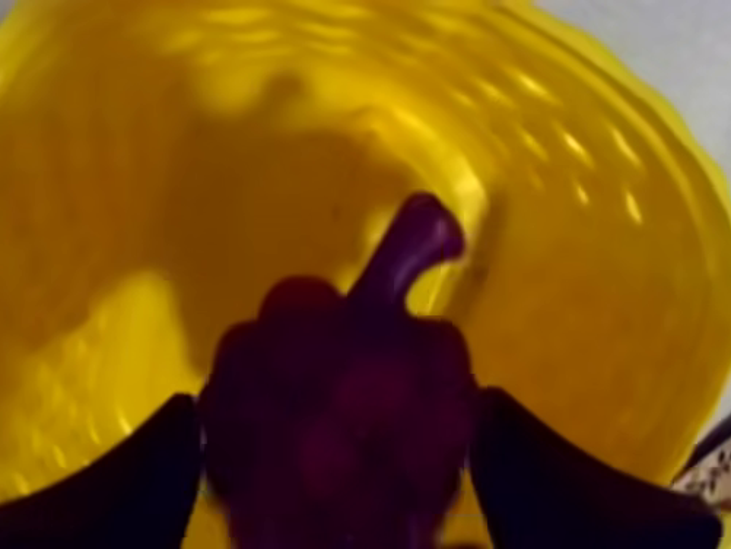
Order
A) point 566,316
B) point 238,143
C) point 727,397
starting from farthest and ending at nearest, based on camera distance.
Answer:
1. point 727,397
2. point 238,143
3. point 566,316

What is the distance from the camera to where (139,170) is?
0.20m

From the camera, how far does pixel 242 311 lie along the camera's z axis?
8.74 inches

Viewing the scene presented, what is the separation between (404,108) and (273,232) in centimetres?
6.9

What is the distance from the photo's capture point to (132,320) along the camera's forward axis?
0.701ft

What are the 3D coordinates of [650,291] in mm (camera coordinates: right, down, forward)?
(84, 5, 151)

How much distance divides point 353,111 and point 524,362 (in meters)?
0.11

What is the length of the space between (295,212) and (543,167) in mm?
94

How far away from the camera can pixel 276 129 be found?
205 millimetres

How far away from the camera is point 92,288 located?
199 mm

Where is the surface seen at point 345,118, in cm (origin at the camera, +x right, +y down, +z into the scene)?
(-0.7, -5.8, 20.5)

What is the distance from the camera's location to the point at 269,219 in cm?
21.4

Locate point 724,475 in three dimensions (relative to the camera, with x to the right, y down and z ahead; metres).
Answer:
(0.206, 0.112, 0.259)

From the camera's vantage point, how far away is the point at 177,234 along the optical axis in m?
0.21

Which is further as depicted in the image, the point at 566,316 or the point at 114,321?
the point at 114,321

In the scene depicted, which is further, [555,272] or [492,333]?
[492,333]

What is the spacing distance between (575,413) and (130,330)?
170 mm

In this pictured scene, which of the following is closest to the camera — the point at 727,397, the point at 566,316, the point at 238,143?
the point at 566,316

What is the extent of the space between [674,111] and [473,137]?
0.10 meters

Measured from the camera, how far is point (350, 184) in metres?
0.21

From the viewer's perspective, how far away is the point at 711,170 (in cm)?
22.0

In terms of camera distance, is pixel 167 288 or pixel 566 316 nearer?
pixel 566 316

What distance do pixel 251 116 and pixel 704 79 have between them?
0.20m
